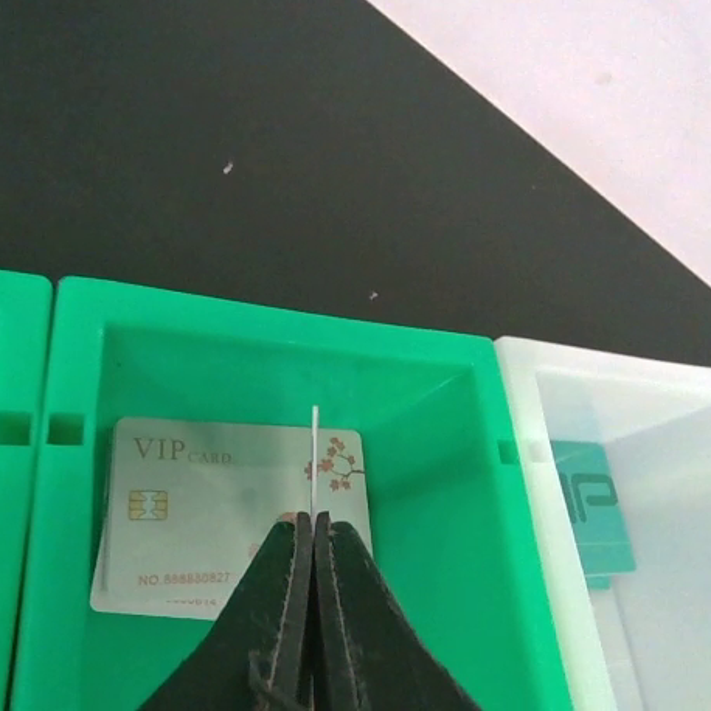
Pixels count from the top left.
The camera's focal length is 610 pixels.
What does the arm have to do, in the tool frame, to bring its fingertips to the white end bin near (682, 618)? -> Right by 5.6 inches, then down by 4.9 inches, then forward by 3.7 inches.
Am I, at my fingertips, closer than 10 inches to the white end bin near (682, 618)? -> Yes.
